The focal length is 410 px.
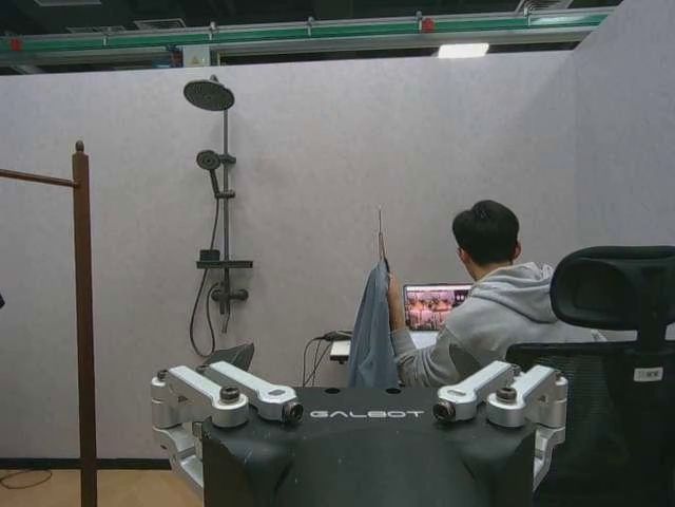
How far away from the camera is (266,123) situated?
221.3 cm

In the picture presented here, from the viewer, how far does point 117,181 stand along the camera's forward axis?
7.392 ft

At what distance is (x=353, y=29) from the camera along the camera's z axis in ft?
12.35

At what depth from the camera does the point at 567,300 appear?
81.8 cm

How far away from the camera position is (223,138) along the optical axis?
2226 mm

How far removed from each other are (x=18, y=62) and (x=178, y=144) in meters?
2.92

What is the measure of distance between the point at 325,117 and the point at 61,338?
188.5cm

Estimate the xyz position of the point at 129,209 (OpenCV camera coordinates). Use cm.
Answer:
(-111.7, -25.6, 224.8)

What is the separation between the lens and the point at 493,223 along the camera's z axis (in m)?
1.18

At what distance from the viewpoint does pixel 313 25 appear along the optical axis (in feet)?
12.32

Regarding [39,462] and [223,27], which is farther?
[223,27]

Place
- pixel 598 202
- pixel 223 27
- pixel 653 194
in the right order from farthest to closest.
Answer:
pixel 223 27
pixel 598 202
pixel 653 194

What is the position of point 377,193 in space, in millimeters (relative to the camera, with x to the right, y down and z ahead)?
(229, -330, 2179)

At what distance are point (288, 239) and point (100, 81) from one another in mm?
1365

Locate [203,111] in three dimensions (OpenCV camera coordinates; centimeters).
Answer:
(-70.6, -78.5, 222.7)

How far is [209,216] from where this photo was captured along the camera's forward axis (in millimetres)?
2224

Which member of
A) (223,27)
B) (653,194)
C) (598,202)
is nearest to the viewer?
(653,194)

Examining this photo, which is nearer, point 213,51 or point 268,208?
point 268,208

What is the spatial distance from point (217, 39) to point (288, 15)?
36.23 inches

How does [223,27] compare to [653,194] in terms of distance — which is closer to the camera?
[653,194]

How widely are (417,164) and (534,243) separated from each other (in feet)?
2.40

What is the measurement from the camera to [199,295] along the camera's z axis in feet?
7.27

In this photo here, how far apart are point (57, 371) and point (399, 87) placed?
7.937ft
